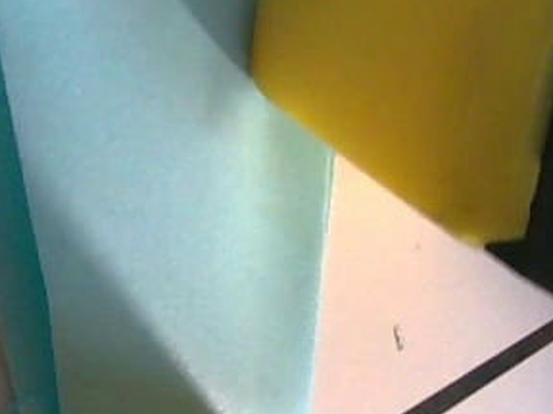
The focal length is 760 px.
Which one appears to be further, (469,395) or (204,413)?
(469,395)

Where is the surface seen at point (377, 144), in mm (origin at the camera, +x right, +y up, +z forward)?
(9, 6, 71)

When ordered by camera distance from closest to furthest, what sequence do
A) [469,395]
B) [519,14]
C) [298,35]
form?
[519,14]
[298,35]
[469,395]

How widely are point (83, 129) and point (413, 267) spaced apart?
54 millimetres

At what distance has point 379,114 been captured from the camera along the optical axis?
2.80 inches

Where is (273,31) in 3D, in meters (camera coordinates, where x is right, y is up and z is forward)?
(0.000, 0.019, 0.083)

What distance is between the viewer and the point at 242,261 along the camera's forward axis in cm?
8.8

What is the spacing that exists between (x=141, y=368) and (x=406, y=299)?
0.142 ft

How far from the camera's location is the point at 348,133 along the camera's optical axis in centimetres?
7.4

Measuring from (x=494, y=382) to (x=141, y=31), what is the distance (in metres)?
0.081

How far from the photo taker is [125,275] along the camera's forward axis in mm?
79

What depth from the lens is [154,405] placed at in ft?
0.267

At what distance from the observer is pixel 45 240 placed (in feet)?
0.240

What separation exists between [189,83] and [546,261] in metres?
0.041

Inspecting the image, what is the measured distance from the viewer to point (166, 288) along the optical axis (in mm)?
82

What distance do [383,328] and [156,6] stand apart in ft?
0.174

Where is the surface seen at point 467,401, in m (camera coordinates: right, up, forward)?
(0.030, -0.031, 0.118)

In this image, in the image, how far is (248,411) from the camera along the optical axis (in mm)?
90

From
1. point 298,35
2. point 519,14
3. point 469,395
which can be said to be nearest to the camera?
point 519,14

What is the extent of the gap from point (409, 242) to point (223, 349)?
0.113 ft

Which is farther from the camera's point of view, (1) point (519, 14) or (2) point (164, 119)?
(2) point (164, 119)

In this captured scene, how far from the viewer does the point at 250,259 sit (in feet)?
0.291

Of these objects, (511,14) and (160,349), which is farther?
(160,349)
